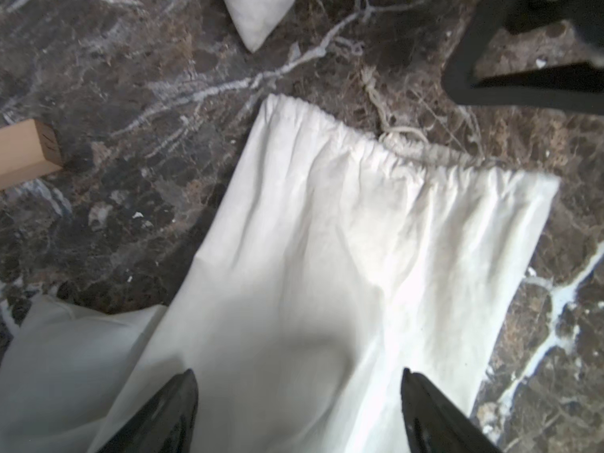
Along its own axes, the gripper should go toward the cream cloth soil bag at <361, 260> by 3.2 cm right and 1.5 cm up.
To be level with the cream cloth soil bag at <361, 260>, the gripper must still advance 5.3 cm.
